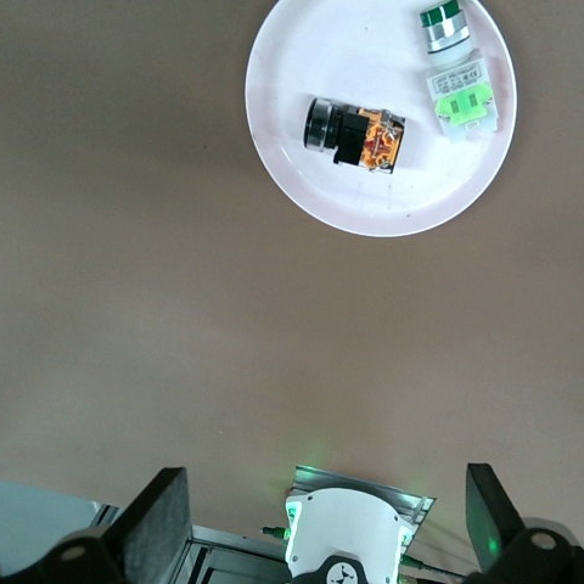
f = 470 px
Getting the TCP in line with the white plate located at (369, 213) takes 1.7 centimetres right and 11.0 centimetres up.
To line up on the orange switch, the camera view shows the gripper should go up.
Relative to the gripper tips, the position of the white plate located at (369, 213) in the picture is higher.
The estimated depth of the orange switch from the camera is 32.0 centimetres.
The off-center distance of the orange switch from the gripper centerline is 0.9 centimetres right.
